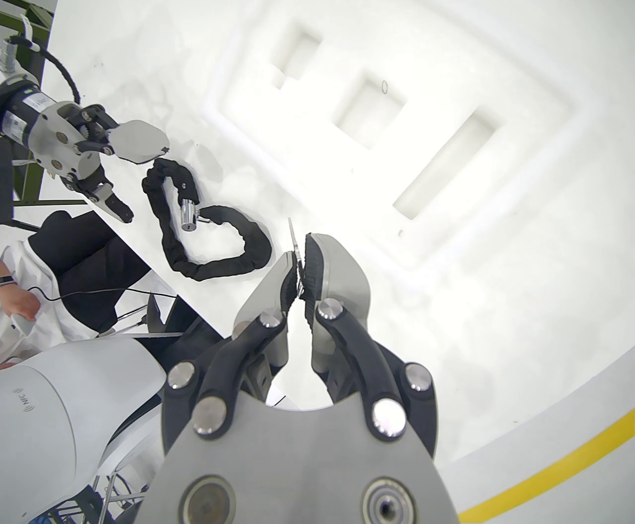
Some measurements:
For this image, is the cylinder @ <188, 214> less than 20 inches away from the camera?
Yep.
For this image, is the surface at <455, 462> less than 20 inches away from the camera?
Yep.
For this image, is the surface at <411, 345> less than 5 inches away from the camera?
Nope.
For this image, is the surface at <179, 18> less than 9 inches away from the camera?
Nope.
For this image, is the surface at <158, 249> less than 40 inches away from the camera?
Yep.
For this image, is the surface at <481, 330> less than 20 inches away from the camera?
Yep.
